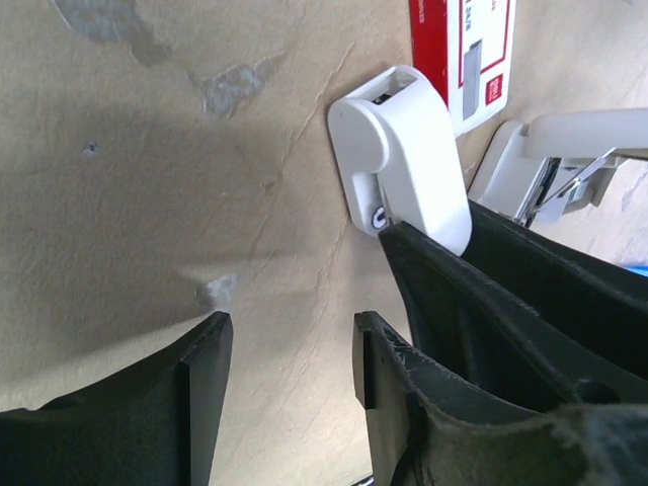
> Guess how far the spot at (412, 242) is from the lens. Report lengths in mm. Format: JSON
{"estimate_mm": 146}
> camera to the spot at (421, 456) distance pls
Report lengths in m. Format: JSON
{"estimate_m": 0.067}
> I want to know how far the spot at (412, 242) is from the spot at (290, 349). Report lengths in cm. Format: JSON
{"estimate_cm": 8.1}
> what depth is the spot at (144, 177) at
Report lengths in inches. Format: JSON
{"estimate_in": 4.6}
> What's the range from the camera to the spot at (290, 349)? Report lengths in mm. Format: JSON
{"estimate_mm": 194}
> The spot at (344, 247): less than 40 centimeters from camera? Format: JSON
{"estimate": true}
